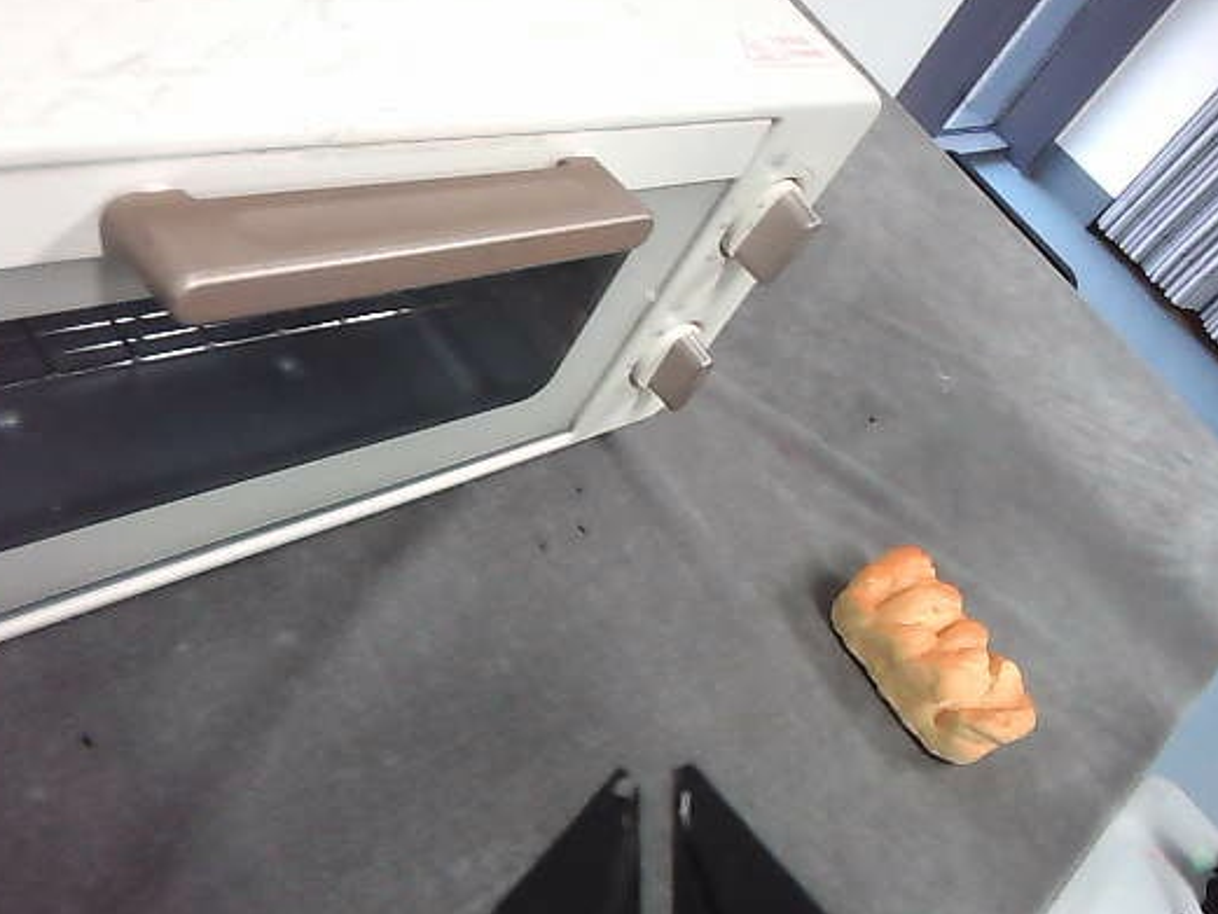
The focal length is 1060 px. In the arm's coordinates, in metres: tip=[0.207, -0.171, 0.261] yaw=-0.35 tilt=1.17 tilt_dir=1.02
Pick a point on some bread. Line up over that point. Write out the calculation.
Bread: pixel (938, 653)
Going straight down, the gripper lands: below the image
Offset right in the image ≈ 0.228 m
Offset up in the image ≈ 0.235 m
Image right, in the arm's axes = (cos(yaw), sin(yaw)) = (cos(-0.35), sin(-0.35)) = (0.939, -0.343)
Image up, in the arm's axes = (-sin(yaw), cos(yaw)) = (0.343, 0.939)
Move = offset right · image right + offset up · image up = 0.228 · (0.939, -0.343) + 0.235 · (0.343, 0.939) = (0.295, 0.142) m
Goal = tip + move = (0.207, -0.171) + (0.295, 0.142) = (0.502, -0.029) m
Length of the move = √(0.295² + 0.142²) = 0.327 m
Already lined up (within 0.02 m)? 0.327 ≥ 0.02, so no
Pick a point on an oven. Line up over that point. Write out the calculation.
Oven: pixel (316, 244)
Going straight down, the gripper lands: below the image
Offset right in the image ≈ -0.062 m
Offset up in the image ≈ 0.130 m
Image right, in the arm's axes = (cos(yaw), sin(yaw)) = (cos(-0.35), sin(-0.35)) = (0.939, -0.343)
Image up, in the arm's axes = (-sin(yaw), cos(yaw)) = (0.343, 0.939)
Move = offset right · image right + offset up · image up = -0.062 · (0.939, -0.343) + 0.130 · (0.343, 0.939) = (-0.014, 0.143) m
Goal = tip + move = (0.207, -0.171) + (-0.014, 0.143) = (0.193, -0.028) m
Length of the move = √((-0.014)² + 0.143²) = 0.144 m
Already lined up (within 0.02 m)? 0.144 ≥ 0.02, so no
